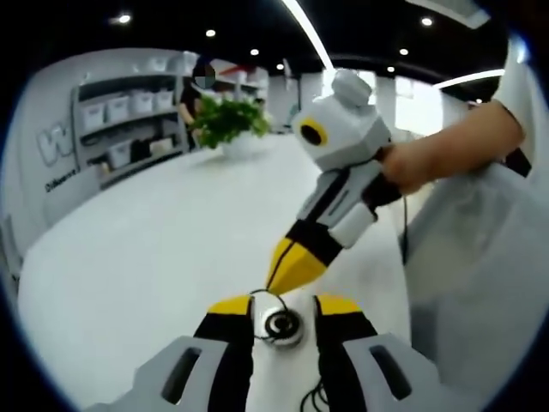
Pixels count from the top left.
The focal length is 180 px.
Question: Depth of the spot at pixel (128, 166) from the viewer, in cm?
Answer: Estimated at 148.5 cm.

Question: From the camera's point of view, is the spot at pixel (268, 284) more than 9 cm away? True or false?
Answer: True.

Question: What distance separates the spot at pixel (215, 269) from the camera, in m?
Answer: Depth: 0.229 m.

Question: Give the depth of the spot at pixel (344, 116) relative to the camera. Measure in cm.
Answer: Roughly 11.9 cm from the viewpoint.

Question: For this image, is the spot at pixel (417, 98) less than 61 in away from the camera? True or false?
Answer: False.

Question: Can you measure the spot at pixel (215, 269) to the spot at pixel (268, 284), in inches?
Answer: About 4.6 in apart.

